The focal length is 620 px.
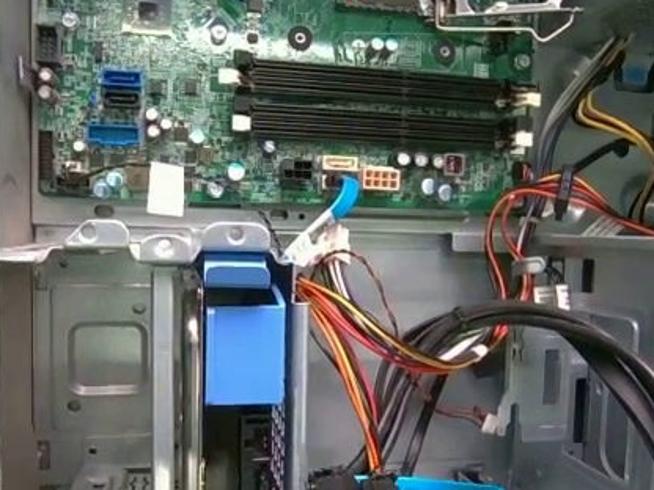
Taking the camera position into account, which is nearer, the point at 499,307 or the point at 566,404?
the point at 499,307

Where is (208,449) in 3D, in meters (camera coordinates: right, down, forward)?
(-0.033, 0.057, 0.170)

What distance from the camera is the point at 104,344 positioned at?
31.0 centimetres

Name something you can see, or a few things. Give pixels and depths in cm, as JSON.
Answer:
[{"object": "blue carrier", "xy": [242, 346], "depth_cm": 16.7}]

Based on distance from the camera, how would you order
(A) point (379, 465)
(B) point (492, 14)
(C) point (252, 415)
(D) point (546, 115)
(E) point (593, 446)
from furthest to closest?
(D) point (546, 115), (B) point (492, 14), (E) point (593, 446), (A) point (379, 465), (C) point (252, 415)

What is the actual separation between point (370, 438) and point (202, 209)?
13.7 cm

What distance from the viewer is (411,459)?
0.335 meters

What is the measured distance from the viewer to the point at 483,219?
351mm

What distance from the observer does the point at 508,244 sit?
327 millimetres

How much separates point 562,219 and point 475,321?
0.234 ft

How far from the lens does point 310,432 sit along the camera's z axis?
337 millimetres

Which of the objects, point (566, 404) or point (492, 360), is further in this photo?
point (492, 360)

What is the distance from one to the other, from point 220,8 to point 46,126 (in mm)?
101

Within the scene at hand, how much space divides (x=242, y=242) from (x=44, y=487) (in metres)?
0.208

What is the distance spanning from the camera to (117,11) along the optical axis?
0.966 ft

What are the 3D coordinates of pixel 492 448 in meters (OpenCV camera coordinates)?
(0.097, 0.119, 0.360)

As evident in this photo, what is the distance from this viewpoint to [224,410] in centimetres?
17.0

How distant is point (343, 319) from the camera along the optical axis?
0.879 feet
